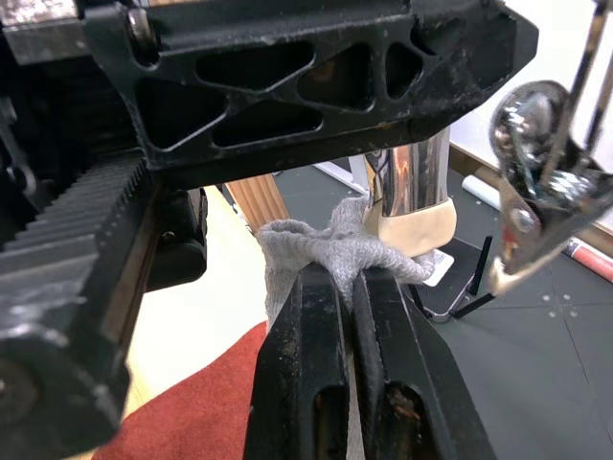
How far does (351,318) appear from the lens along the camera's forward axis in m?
0.08

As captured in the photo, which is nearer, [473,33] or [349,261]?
[473,33]

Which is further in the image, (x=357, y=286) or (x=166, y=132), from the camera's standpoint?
(x=357, y=286)

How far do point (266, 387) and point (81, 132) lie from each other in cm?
5.4

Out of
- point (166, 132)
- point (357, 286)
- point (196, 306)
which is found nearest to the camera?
point (166, 132)

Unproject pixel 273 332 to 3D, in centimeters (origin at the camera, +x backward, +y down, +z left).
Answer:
(-6.9, 1.9, 0.7)

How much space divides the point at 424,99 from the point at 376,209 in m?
0.04

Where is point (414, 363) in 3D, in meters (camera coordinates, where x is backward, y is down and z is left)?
(-0.059, 0.021, -0.017)

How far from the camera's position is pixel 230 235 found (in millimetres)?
418

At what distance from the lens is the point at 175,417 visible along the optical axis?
11.10 inches

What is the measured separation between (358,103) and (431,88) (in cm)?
1.3

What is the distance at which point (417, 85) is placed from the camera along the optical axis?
6.2 cm

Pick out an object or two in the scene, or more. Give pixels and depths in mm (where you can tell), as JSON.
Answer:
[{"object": "light grey sock", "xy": [330, 251], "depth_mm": 88}, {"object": "metal clip", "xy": [415, 195]}]

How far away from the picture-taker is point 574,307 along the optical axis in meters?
0.86

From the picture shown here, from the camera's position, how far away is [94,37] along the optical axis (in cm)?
4.9

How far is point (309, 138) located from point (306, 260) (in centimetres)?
4.0

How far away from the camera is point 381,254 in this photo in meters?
0.09

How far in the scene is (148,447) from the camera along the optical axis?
0.27 metres
